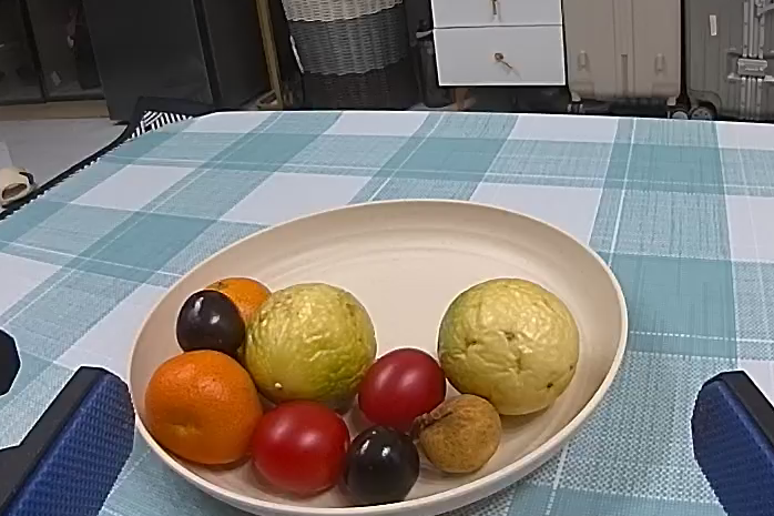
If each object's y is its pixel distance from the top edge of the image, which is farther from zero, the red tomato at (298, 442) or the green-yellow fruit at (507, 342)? The red tomato.
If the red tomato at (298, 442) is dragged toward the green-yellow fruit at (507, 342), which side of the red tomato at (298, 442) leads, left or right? Right.
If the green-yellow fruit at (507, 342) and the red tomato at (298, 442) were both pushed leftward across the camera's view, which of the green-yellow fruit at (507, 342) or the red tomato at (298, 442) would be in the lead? The red tomato.
